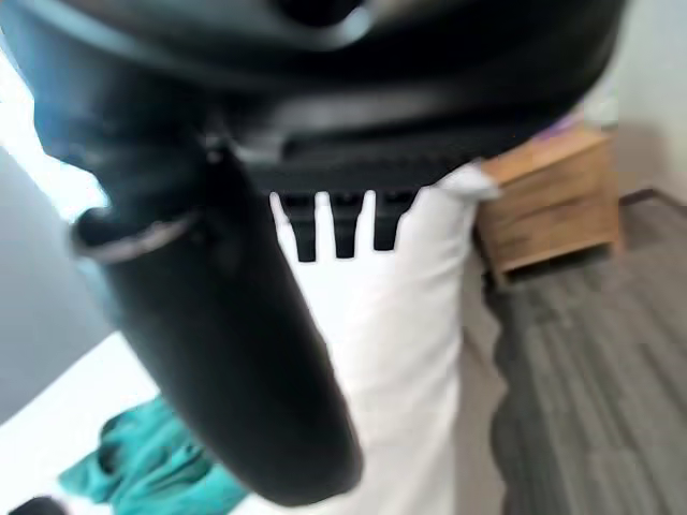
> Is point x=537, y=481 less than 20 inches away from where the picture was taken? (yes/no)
no
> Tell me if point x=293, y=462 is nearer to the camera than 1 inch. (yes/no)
no
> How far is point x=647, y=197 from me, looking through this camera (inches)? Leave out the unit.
54.8
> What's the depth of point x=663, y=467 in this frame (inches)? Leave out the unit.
24.7
